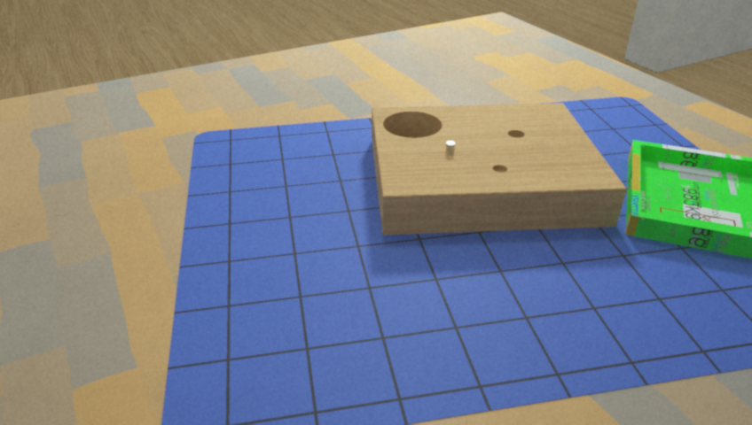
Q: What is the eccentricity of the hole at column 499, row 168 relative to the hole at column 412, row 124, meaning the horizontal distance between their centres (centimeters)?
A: 7.5 cm.
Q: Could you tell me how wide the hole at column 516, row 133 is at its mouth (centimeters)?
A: 1.1 cm.
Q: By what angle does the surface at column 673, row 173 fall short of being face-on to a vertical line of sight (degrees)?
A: 0 degrees.
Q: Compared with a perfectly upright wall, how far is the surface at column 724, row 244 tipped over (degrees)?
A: 0 degrees.
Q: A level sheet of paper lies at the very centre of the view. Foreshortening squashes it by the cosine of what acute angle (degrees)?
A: 55 degrees.
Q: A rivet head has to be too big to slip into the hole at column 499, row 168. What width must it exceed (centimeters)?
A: 0.9 cm.
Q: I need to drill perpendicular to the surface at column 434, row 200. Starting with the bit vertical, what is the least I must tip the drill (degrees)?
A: 90 degrees.
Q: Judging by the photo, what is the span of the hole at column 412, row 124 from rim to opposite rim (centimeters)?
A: 3.9 cm.
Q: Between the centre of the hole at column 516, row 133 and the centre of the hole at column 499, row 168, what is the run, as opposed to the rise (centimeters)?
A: 4.7 cm.
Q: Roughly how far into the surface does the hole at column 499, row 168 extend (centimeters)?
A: 0.3 cm.
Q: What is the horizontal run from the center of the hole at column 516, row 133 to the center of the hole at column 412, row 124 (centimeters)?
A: 6.7 cm.
